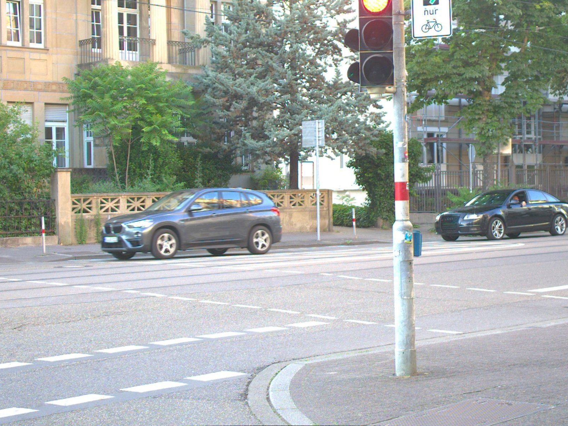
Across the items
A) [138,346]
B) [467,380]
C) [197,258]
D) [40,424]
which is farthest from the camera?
[197,258]

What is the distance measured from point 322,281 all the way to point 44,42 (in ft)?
74.5

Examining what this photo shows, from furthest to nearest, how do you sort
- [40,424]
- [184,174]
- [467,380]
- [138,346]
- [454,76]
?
[454,76] > [184,174] > [138,346] > [467,380] > [40,424]

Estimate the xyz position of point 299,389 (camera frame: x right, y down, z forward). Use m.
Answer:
(0.12, 1.35, 9.42)

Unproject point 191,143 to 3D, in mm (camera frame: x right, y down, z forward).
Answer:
(-3100, -2307, 40705)

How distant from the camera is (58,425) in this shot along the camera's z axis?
8.14 m

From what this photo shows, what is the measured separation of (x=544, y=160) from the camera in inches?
2360

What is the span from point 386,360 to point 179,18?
111ft

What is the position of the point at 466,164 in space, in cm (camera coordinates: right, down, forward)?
(818, -216, 5467)

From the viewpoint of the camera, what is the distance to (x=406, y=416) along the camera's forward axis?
822 cm

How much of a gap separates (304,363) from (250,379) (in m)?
0.97

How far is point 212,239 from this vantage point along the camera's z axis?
89.5 feet

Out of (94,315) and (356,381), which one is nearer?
(356,381)

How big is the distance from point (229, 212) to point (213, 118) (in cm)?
1216

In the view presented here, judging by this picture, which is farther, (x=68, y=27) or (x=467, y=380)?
(x=68, y=27)

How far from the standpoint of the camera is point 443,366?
10.4 meters

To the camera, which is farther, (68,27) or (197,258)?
(68,27)

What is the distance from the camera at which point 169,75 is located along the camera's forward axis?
134 feet

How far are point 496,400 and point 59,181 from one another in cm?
3010

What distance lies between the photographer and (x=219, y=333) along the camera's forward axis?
13.1 m

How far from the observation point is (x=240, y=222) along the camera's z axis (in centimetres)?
2767

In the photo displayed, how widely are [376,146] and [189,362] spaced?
2843 cm

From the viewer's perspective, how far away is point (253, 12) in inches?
1551
